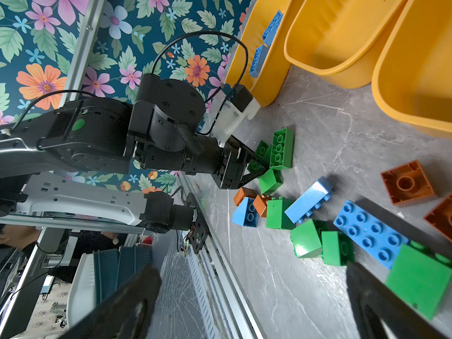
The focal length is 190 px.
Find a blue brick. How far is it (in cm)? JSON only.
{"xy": [380, 240], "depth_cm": 18.0}
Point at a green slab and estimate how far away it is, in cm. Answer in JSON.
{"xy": [337, 254], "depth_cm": 19.7}
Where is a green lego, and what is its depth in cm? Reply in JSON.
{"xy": [421, 272], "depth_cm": 14.5}
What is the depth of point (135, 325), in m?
0.08
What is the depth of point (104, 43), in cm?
58.3
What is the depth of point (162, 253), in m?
0.69
